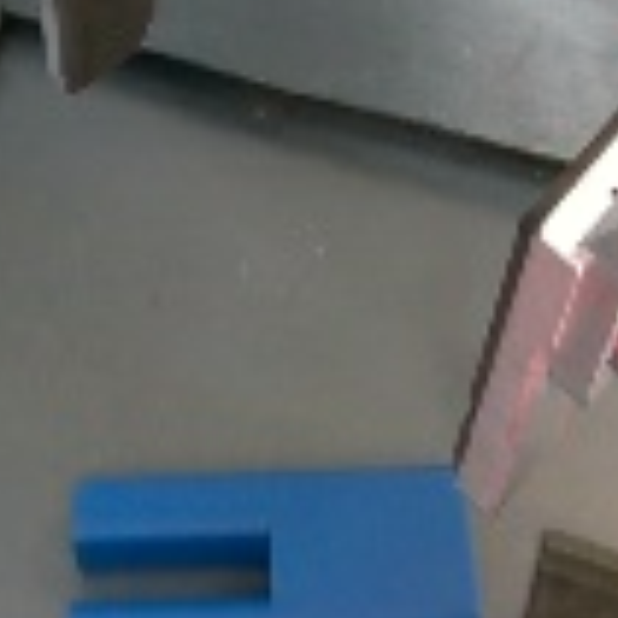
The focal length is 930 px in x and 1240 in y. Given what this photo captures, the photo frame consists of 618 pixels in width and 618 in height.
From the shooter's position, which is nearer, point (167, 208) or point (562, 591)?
point (562, 591)

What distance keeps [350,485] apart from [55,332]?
0.325 feet

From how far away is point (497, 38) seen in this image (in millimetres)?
305

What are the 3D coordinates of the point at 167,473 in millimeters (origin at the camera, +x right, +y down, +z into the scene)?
(-39, 34, 252)

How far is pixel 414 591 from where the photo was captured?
222 mm

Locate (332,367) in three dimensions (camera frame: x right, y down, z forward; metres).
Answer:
(0.006, 0.013, 0.273)

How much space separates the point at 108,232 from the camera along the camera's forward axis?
0.29 meters

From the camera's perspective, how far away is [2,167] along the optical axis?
0.31 metres

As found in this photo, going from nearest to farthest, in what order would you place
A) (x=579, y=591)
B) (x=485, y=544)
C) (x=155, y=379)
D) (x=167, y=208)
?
(x=579, y=591) < (x=485, y=544) < (x=155, y=379) < (x=167, y=208)

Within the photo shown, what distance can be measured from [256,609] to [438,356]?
8.9 cm

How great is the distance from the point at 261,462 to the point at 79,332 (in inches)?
2.56

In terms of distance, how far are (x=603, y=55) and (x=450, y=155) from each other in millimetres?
51

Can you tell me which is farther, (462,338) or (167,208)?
(167,208)

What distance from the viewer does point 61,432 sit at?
0.26 m

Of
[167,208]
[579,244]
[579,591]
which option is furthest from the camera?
[167,208]

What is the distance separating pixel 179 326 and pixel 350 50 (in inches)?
3.64

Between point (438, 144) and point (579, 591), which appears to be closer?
point (579, 591)

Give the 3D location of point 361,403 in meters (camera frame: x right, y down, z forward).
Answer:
(0.015, 0.021, 0.267)

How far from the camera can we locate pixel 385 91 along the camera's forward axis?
1.020ft

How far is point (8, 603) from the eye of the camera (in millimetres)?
230

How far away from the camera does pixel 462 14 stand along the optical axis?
0.31 meters

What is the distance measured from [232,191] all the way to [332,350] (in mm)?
58

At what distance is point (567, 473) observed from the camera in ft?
0.85
